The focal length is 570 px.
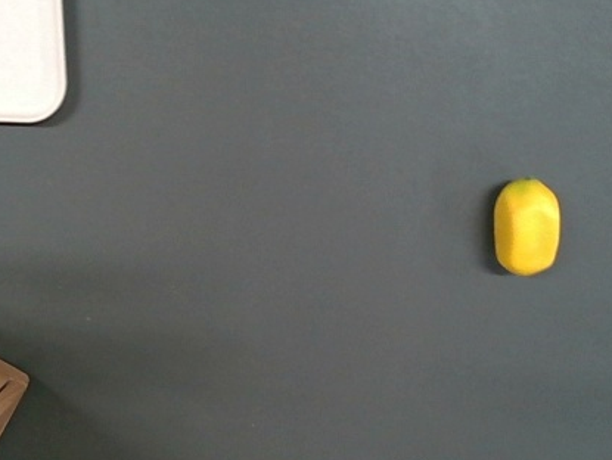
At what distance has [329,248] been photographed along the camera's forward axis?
1.685ft

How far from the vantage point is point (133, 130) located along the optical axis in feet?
1.578

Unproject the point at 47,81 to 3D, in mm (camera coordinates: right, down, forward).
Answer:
(-214, -123, 464)

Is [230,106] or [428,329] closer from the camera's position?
[230,106]

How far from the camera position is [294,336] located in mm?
528

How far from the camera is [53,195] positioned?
487 millimetres

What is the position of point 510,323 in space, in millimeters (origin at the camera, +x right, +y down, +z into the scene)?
(190, 88, 539)

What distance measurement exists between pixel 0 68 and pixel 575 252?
522mm

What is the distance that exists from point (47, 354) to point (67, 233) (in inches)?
4.79

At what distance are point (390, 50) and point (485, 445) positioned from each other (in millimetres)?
387

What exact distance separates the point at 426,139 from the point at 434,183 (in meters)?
0.039

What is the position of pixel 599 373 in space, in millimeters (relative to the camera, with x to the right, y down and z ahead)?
(281, 139, 556)

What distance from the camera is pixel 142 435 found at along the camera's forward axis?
1.767 feet

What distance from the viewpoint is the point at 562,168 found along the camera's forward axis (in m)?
0.513

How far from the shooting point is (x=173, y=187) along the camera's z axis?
493 mm

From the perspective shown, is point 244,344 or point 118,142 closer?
point 118,142

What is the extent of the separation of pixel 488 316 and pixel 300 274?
0.591ft

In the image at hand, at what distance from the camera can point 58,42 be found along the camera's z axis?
0.459 m

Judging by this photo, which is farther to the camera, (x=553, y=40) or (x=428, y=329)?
(x=428, y=329)

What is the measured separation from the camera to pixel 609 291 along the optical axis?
0.540 meters

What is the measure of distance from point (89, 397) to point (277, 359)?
0.189 meters
